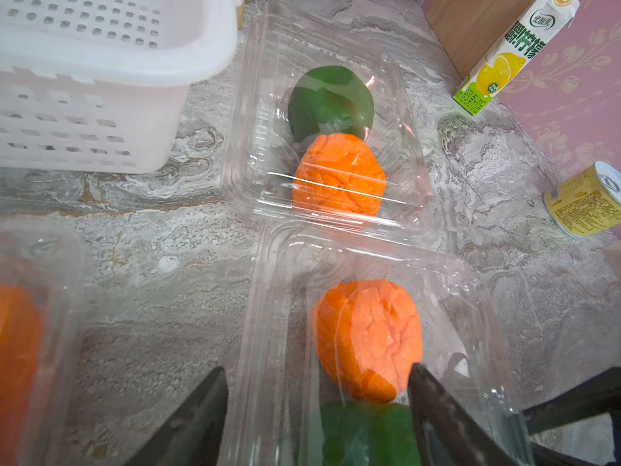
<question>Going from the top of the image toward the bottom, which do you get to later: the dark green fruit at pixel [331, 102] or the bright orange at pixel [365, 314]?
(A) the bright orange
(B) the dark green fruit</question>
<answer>A</answer>
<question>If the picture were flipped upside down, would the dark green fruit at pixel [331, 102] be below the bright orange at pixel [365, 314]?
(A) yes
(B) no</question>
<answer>A</answer>
